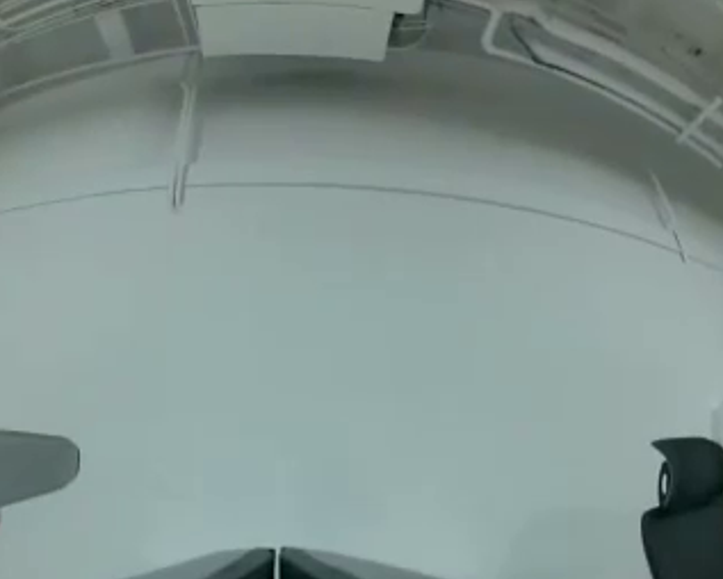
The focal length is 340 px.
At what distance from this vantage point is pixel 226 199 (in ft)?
4.230

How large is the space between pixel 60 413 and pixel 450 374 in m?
1.296

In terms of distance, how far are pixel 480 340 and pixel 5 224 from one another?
2.082 meters

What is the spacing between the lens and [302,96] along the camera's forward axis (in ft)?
5.490

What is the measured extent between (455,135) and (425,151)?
0.225 meters

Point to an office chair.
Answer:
[699, 561]

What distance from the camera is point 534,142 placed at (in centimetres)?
177.9

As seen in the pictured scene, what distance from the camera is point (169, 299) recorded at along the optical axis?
1.049 metres

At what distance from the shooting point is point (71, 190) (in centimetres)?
122.6

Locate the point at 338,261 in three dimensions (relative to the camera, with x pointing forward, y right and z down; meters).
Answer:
(1.217, -0.077, -0.100)

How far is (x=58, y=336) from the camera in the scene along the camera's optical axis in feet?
3.016

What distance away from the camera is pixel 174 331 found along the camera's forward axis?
997mm

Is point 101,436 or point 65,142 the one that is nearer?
point 101,436

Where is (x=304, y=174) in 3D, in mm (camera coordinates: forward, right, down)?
(1400, -215, -469)

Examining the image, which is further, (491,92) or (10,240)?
(491,92)

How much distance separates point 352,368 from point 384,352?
0.116 meters

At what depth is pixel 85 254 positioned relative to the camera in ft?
3.580

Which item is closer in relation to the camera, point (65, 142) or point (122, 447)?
point (122, 447)
